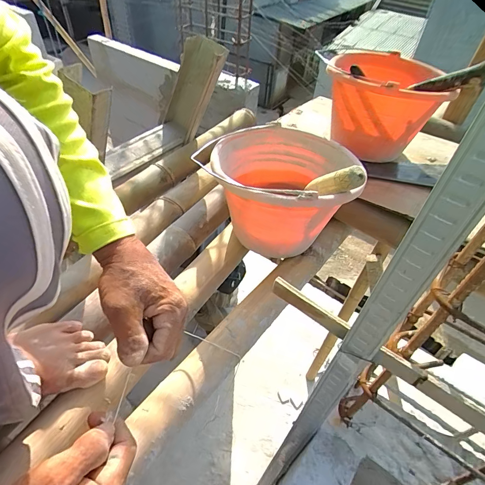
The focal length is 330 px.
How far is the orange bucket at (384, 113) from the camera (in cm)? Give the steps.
Opposite edges: (331, 92), (459, 92)
Physical span ≈ 26.0 cm
Span in pixels = 459 - 331 = 128 px
Depth = focal length * physical span / span in pixels = 330 * 26.0 / 128 = 67.0 cm
